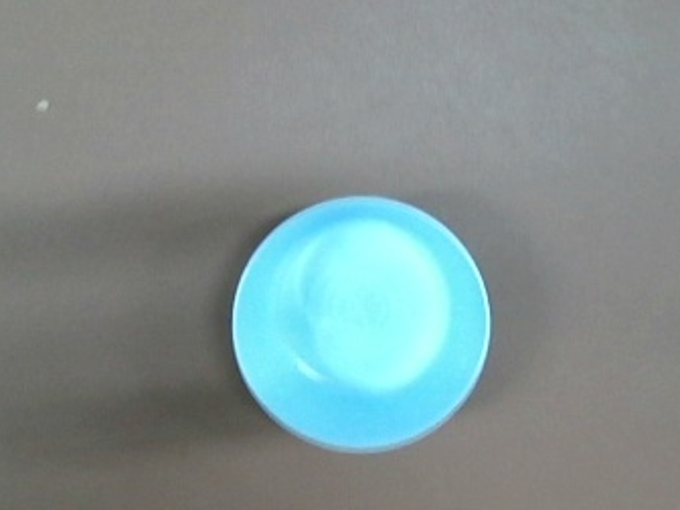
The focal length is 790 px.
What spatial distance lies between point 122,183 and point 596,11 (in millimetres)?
249

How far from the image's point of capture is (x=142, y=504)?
1.389ft

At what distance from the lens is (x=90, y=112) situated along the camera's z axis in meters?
0.40

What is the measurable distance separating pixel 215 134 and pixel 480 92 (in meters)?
0.13

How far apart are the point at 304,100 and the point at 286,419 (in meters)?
0.16

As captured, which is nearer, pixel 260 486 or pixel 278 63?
pixel 278 63

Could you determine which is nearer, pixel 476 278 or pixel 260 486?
pixel 476 278

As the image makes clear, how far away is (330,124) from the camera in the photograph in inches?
15.65

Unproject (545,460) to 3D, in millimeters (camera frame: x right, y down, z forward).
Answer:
(113, 113, 420)

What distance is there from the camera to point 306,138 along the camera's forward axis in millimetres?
398

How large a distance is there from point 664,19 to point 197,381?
30.0cm

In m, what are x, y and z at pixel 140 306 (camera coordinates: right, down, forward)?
(-0.103, 0.027, 0.409)

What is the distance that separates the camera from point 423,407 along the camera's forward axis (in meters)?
0.39

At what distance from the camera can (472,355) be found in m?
0.39

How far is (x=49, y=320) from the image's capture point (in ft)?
1.35

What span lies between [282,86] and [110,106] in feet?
0.28

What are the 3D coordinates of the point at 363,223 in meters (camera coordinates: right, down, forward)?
(0.012, -0.015, 0.401)

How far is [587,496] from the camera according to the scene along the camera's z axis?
1.386 feet

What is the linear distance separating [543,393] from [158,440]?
209mm

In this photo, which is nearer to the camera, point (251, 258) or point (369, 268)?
point (251, 258)

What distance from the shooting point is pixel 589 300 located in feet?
1.34
